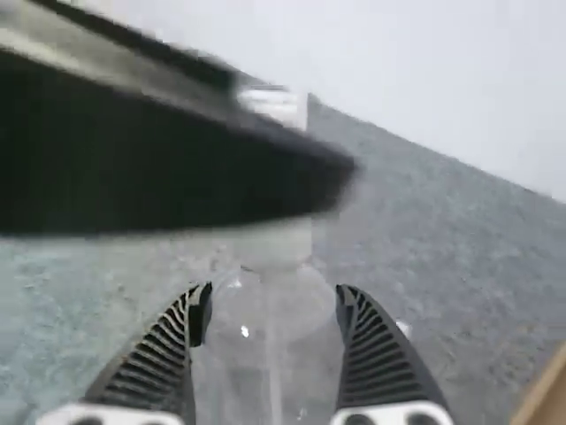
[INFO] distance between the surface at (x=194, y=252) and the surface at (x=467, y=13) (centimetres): 32.9
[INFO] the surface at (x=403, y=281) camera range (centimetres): 30.3
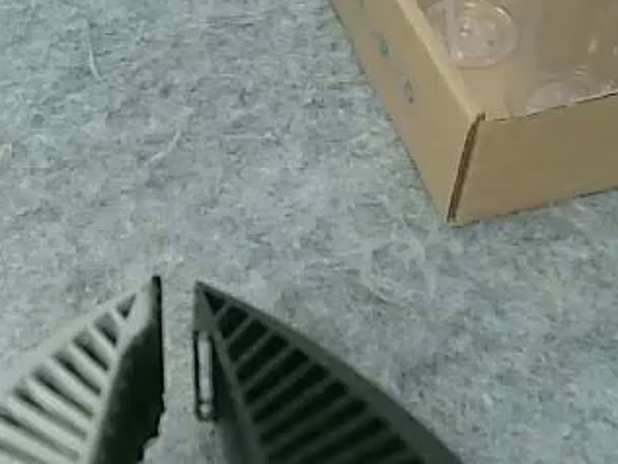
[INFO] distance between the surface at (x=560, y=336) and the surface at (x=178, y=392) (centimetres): 10.0
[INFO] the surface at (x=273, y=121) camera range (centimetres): 27.5
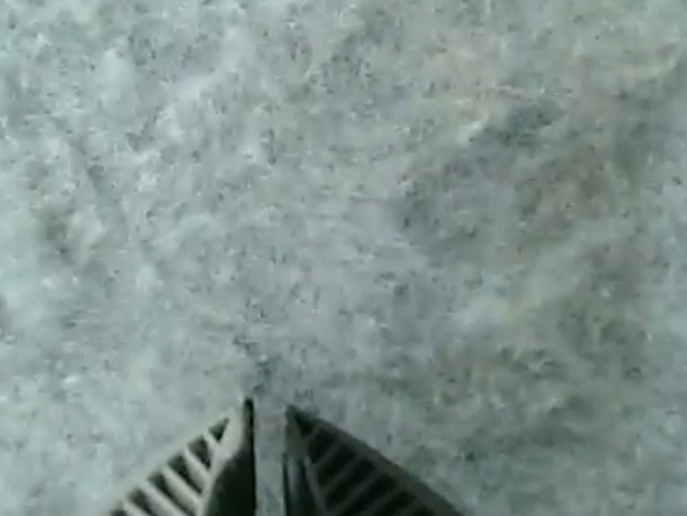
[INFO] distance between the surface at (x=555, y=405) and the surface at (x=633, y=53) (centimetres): 7.0
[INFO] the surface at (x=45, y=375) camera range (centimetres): 15.5
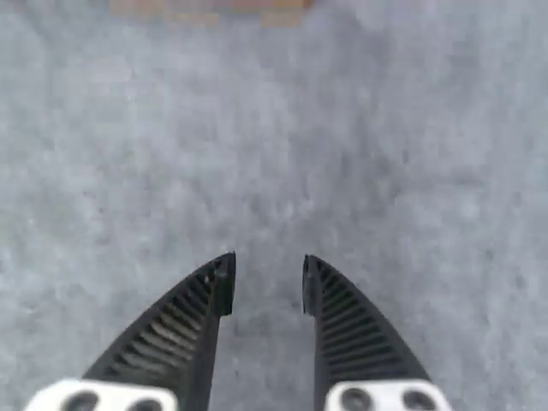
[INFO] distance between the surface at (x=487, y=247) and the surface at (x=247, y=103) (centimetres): 10.9
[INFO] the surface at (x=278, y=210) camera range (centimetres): 14.4
